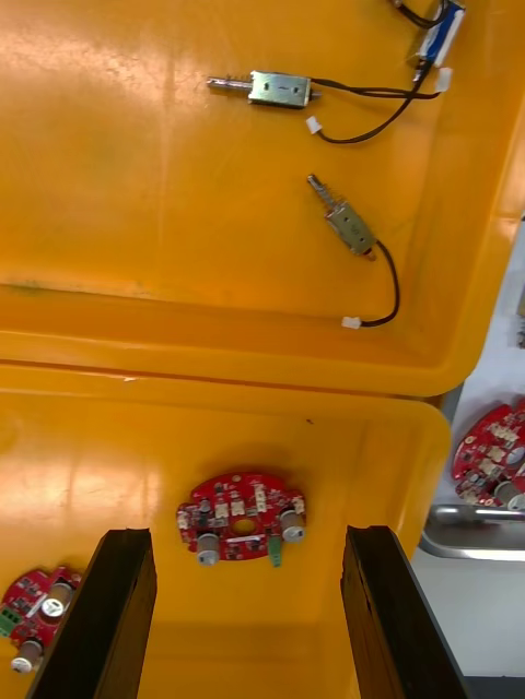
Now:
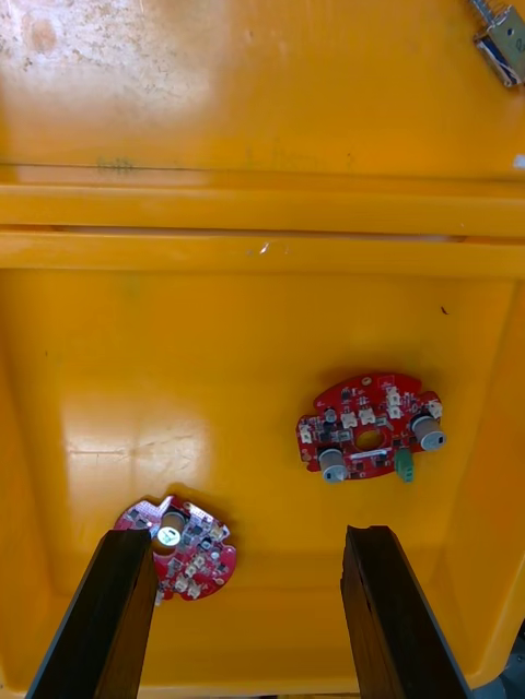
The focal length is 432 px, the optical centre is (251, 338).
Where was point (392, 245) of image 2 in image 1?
[229, 388]
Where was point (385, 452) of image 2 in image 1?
[258, 538]
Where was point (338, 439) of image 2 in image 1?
[214, 525]
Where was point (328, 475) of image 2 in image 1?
[201, 559]
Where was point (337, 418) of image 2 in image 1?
[211, 508]
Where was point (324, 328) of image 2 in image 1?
[203, 428]
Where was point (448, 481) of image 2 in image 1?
[319, 565]
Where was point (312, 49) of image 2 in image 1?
[194, 211]
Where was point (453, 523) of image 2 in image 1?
[324, 604]
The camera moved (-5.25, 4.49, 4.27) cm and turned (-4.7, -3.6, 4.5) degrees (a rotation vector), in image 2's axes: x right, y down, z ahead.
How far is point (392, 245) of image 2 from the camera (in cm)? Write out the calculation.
In image 1: (229, 388)
Lens distortion: small
With the camera's turn undone = (229, 388) rotated by (4.7, 3.6, -4.5) degrees = (259, 353)
Disparity in x = 259 - 392 = -133 px
Pixels from centre = 259 - 251 = 8 px
Depth = (focal length * move right - pixels from centre * move ahead) / disparity = (432 * (-5.25) - 8 * 4.27) / (-133) = (-2268 - 34.16) / (-133) = -2302.16 / (-133) = 17.3 cm
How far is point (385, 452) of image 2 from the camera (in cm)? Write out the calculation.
In image 1: (258, 538)
Lens distortion: small
With the camera's turn undone = (258, 538) rotated by (4.7, 3.6, -4.5) degrees = (298, 495)
Disparity in x = 298 - 385 = -87 px
Pixels from centre = 298 - 251 = 47 px
Depth = (focal length * move right - pixels from centre * move ahead) / disparity = (432 * (-5.25) - 47 * 4.27) / (-87) = (-2268 - 200.69) / (-87) = -2468.69 / (-87) = 28.4 cm
